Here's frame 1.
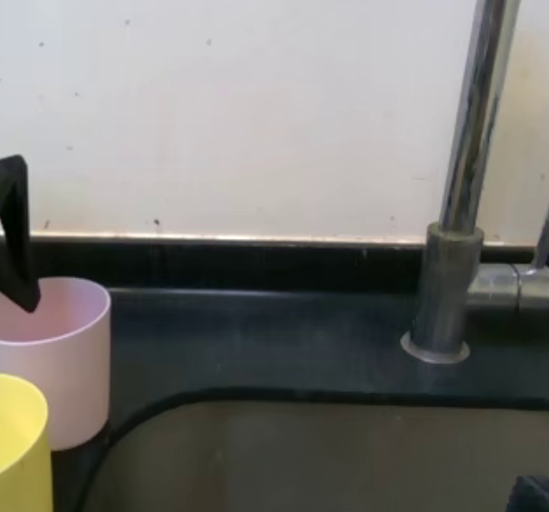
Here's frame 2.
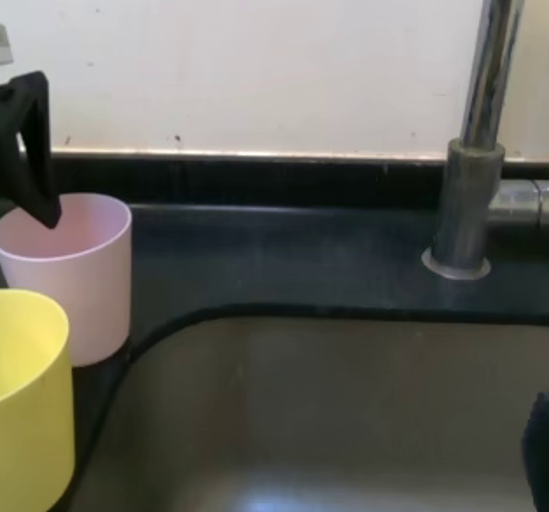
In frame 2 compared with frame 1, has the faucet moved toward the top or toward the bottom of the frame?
toward the top
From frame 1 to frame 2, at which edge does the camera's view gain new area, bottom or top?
bottom
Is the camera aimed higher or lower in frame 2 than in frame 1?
lower
